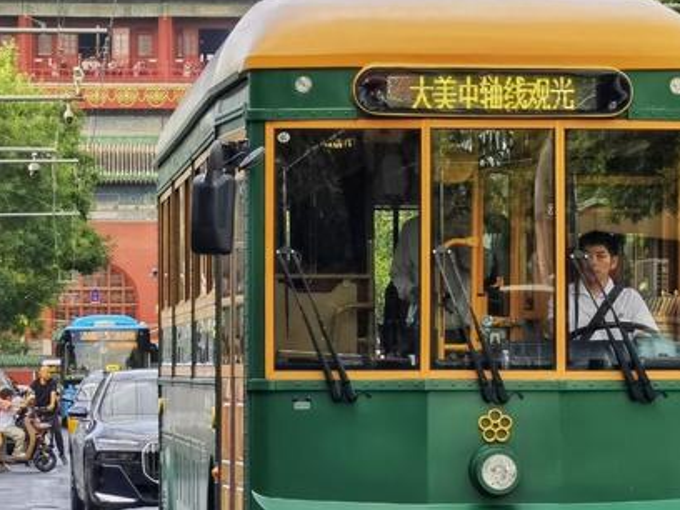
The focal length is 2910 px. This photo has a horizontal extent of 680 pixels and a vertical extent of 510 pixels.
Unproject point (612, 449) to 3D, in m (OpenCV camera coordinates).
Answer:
(1.12, 0.80, 11.96)

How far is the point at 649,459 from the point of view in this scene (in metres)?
12.0

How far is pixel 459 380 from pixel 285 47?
5.16 feet

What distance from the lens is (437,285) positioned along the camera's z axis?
39.0 feet

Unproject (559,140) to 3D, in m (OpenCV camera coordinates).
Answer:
(0.90, -0.47, 11.98)

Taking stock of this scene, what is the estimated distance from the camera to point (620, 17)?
483 inches

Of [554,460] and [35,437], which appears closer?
[554,460]

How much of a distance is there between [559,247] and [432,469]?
1.05m

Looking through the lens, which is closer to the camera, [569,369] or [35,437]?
[569,369]

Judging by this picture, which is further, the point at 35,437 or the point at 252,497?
the point at 35,437

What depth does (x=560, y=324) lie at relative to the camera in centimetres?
1198

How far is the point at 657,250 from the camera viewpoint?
12138 mm

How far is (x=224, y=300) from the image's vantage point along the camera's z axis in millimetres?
13041

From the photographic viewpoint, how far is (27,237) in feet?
247

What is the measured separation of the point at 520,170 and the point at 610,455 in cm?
123

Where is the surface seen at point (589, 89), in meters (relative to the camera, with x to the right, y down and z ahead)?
(1.03, -0.69, 12.07)

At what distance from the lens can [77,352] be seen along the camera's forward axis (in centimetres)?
7094

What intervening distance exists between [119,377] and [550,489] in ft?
55.7

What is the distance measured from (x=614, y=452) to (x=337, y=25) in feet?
6.92

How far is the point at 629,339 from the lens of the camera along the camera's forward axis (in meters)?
12.0

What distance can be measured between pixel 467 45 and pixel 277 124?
2.79ft
